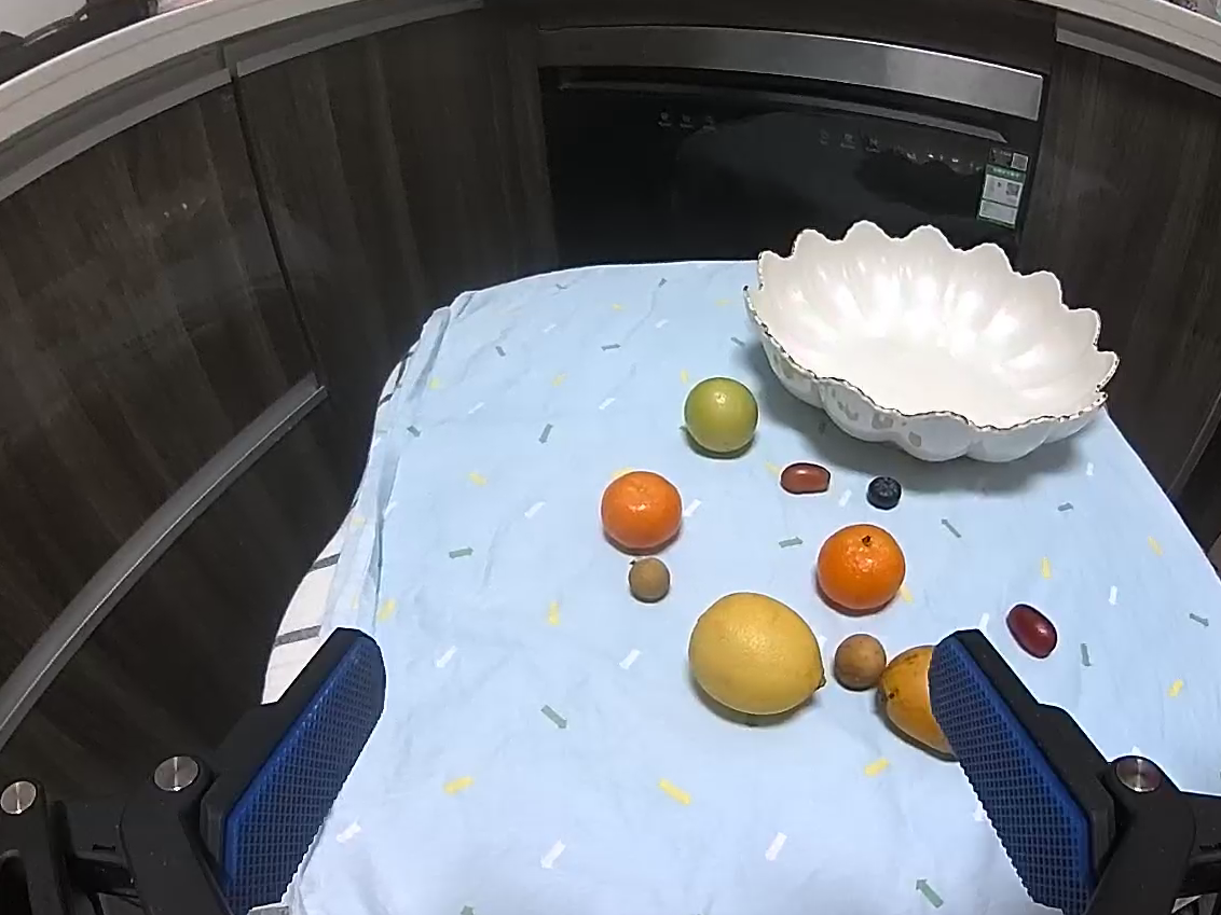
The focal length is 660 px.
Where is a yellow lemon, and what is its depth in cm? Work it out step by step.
Pixel: (754, 654)
Edges: (710, 704), (799, 614)
Apparent span = sqrt((799 - 710)^2 + (704 - 614)^2) = 127 px
Real span ≈ 5.7 cm
Distance = focal length * real span / apparent span = 660 * 5.7 / 127 = 29.6 cm
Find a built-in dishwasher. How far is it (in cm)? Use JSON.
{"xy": [790, 167], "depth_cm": 69.6}
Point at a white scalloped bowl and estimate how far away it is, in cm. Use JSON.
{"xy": [935, 345], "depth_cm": 52.1}
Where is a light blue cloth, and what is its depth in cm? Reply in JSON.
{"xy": [612, 844], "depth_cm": 24.9}
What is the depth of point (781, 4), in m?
0.573
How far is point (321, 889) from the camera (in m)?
0.222
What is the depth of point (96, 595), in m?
0.412
